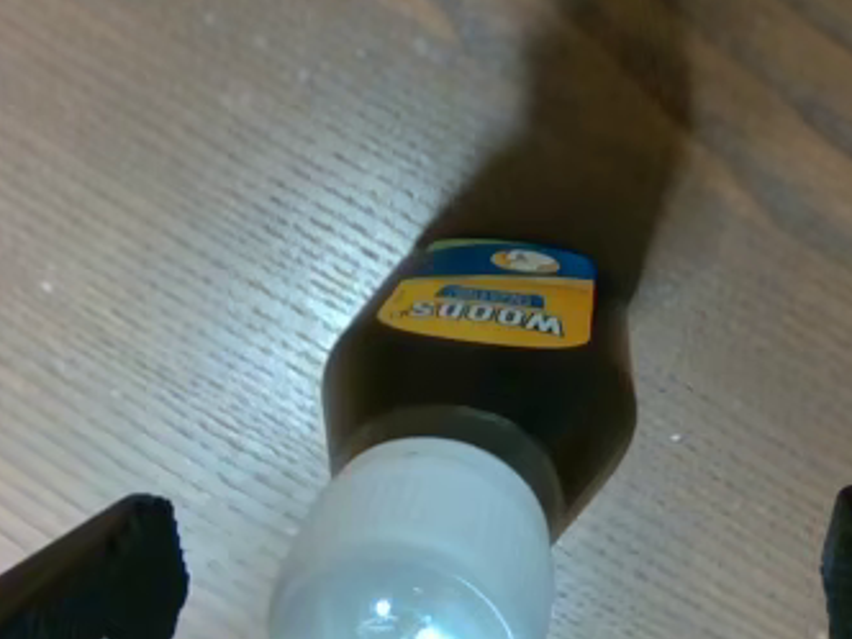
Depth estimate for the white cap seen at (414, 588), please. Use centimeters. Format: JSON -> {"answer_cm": 8.3}
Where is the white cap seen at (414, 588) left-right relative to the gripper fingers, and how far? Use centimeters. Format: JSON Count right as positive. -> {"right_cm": -0.6}
